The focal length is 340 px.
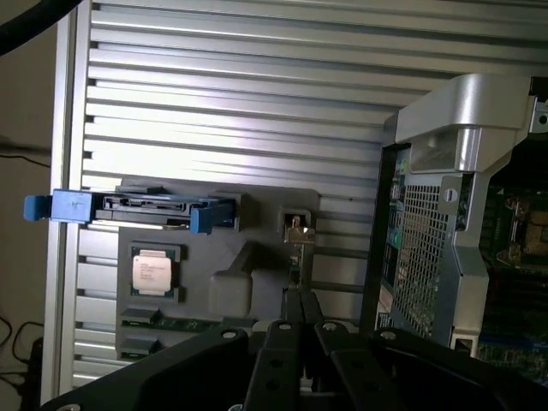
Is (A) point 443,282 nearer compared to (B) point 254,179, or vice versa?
(A) point 443,282

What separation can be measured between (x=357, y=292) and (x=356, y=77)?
23.4cm

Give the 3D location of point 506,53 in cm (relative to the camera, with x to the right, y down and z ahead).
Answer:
(24.1, -16.1, 34.4)

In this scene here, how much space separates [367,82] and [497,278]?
0.806 feet

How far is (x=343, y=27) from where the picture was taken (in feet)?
1.15

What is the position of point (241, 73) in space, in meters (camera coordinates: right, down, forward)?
(-0.034, -0.146, 0.361)

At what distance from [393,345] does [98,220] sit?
19.6 centimetres

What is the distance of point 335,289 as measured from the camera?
0.38 m

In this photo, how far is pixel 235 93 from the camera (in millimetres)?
364

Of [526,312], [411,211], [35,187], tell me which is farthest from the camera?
[35,187]

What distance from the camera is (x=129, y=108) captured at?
36.9 cm

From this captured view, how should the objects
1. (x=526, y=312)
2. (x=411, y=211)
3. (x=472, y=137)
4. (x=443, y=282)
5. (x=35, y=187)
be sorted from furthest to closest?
(x=35, y=187)
(x=526, y=312)
(x=411, y=211)
(x=443, y=282)
(x=472, y=137)

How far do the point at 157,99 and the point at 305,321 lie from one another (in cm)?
32.7

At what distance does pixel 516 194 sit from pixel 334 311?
0.22m

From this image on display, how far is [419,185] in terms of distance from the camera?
0.28m

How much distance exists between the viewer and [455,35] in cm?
34.5

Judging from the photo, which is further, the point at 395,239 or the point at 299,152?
the point at 299,152

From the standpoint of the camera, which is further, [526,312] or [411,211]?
[526,312]

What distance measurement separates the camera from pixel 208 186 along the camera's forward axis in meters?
0.37

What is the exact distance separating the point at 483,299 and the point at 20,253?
5.018 ft

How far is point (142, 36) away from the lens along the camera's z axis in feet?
1.19

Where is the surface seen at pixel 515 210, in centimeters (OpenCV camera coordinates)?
(24.6, 0.1, 33.9)

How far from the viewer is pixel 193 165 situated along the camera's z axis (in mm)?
372
